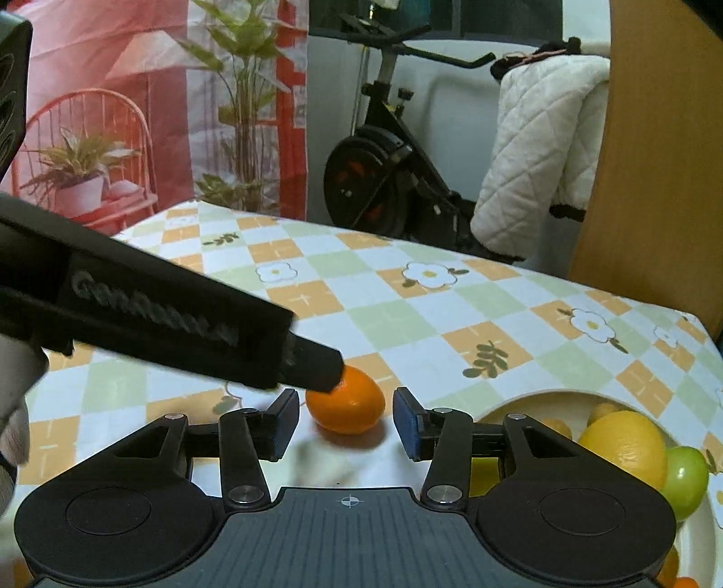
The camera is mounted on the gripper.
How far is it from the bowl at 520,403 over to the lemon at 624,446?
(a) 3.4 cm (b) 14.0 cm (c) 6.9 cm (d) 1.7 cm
c

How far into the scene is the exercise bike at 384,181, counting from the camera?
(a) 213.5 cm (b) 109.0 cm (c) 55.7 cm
b

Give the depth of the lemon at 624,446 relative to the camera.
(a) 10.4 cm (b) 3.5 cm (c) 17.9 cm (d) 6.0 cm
a

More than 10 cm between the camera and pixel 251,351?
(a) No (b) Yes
a

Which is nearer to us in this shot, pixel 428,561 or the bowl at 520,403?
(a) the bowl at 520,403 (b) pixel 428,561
b

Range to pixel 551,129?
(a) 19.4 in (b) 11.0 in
a

